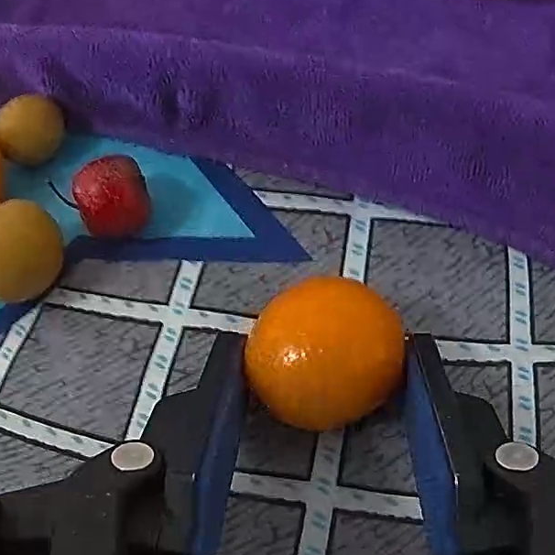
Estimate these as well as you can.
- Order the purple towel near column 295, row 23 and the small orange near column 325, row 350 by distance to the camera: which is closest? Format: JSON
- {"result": "small orange"}
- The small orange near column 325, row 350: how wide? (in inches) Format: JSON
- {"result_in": 1.2}
